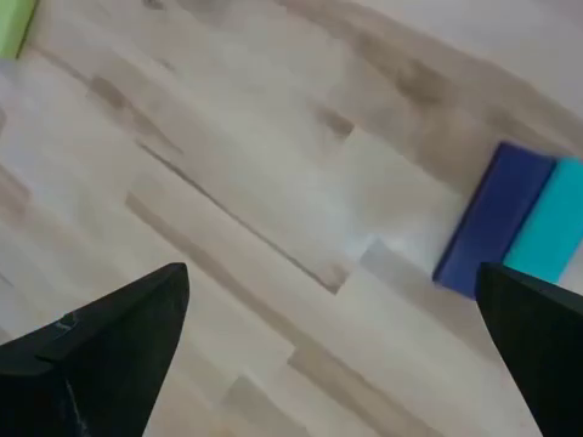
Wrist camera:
If the blue-purple block at (520,169) were moved slightly rightward in the frame, would it get farther from the yellow-green block at (5,44) in the image?
Answer:
yes
If the robot was trying to centre the yellow-green block at (5,44), did its aim overshoot to the right?
Answer:
yes
If you moved straight from the lens to each object at the same pace, which trip, to the yellow-green block at (5,44) or the blue-purple block at (520,169), would be quicker?
Answer:
the blue-purple block
If the image centre were the origin and the x-axis pointed right, would the blue-purple block at (520,169)'s x value be negative or positive?
Answer:
positive
